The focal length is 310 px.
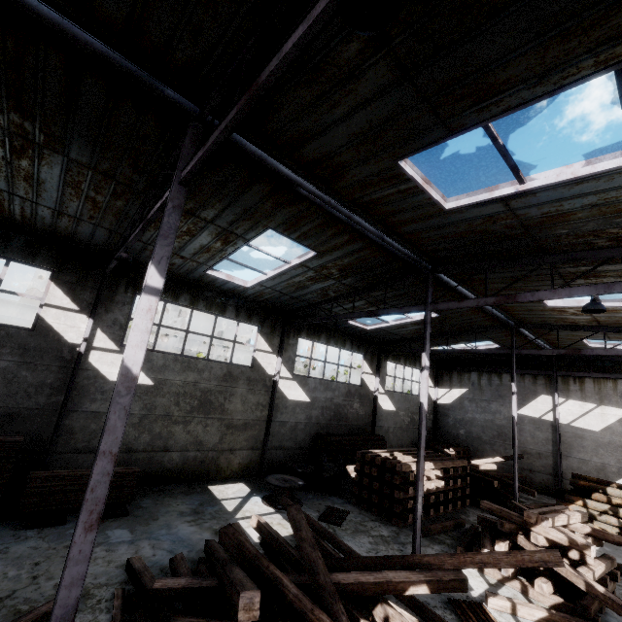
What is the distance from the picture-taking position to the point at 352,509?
12.0 meters

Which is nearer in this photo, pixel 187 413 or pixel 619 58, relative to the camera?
pixel 619 58

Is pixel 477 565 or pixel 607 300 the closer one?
pixel 477 565

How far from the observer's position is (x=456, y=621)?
6.54m

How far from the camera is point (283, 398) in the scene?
15.7m

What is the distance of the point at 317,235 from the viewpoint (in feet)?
29.8

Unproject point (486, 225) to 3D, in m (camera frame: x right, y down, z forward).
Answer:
(4.08, -1.98, 7.23)

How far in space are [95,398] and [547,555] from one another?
12.6 m

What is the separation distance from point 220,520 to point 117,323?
7.55 m

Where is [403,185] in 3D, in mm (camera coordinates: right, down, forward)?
(1899, -2575, 6363)

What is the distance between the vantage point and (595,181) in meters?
5.19

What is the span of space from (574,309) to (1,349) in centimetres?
1922

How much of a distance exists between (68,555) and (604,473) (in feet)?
79.0

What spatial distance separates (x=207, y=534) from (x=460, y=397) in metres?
20.9

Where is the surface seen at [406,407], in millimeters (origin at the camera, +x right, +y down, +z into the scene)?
(6950, 7020, 22578)

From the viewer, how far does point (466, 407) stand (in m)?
23.3

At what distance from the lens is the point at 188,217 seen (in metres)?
8.63

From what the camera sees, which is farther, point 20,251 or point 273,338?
point 273,338

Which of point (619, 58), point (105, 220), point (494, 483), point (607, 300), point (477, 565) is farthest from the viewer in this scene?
point (494, 483)

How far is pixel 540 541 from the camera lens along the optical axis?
795cm

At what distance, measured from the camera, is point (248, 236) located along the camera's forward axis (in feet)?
30.8

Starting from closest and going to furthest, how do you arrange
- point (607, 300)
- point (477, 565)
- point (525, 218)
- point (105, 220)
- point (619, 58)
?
point (619, 58)
point (477, 565)
point (525, 218)
point (105, 220)
point (607, 300)

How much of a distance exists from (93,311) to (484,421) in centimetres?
2425
